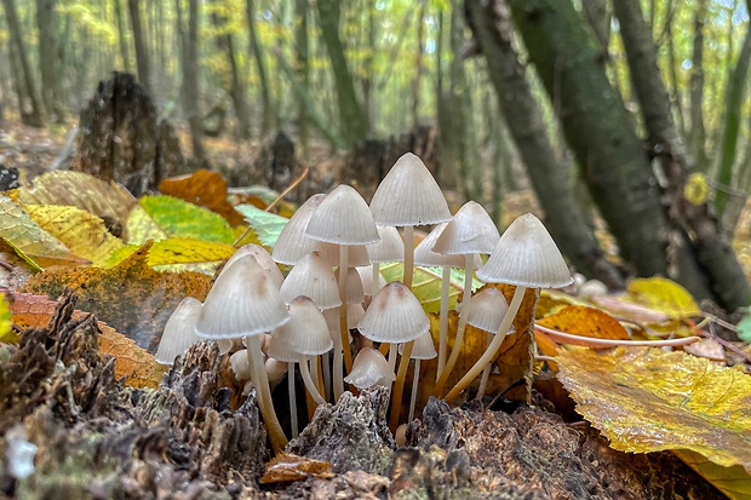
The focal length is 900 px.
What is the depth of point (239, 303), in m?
0.185
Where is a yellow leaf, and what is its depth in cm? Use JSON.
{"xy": [80, 196], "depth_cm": 31.2}
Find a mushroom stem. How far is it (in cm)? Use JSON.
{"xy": [460, 327], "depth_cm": 22.4}
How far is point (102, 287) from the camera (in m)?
0.239
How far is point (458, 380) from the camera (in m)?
0.244
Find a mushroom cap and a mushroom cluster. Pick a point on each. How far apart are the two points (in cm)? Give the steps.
Mushroom cap: at (526, 257), depth ≈ 20.5 cm
Mushroom cluster: at (357, 296), depth ≈ 22.4 cm
Difference across the image ≈ 4.0 cm
Depth difference = 22.4 − 20.5 = 1.9 cm
Distance = √(difference across the image² + depth difference²) = √(4.0² + 1.9²) = 4.4 cm
